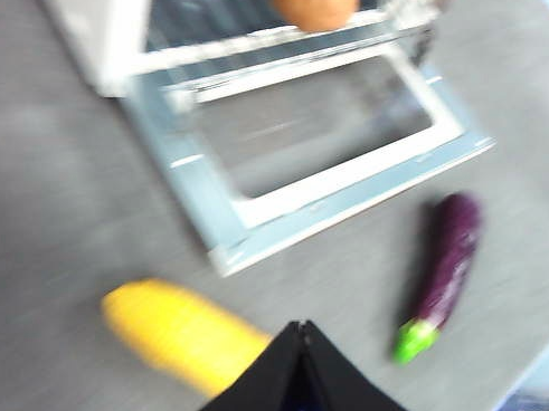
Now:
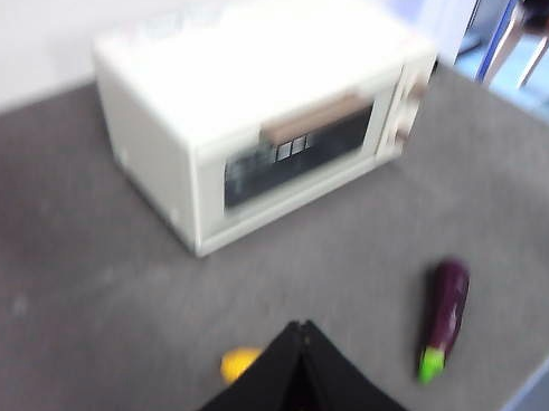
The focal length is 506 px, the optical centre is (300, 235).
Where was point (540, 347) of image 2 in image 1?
[540, 334]
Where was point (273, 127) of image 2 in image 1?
out of view
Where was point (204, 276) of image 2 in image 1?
[106, 140]
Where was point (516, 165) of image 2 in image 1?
[548, 88]
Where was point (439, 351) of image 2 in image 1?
[429, 324]
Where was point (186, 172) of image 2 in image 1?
out of view
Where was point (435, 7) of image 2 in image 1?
out of view
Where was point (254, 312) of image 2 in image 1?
[179, 216]
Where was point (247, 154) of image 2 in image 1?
out of view
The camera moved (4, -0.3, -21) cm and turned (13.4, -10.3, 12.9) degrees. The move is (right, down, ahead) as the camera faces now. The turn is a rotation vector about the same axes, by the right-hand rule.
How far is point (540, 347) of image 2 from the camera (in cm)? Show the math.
In image 1: (540, 334)
Lens distortion: small
Without the rotation = (540, 334) rotated by (-13.4, 10.3, -12.9) degrees = (720, 404)
Shift in x = 720 - 540 = 180 px
Pixels from centre = 720 - 300 = 420 px
Depth = (focal length · move right - pixels from centre · move ahead) / shift = (506 · 4 - 420 · (-21)) / 180 = (2024 - (-8820)) / 180 = 10844 / 180 = 60.2 cm
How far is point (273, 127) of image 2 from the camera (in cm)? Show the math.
In image 1: out of view, so can't triangulate
Depth ≈ 50.9 cm
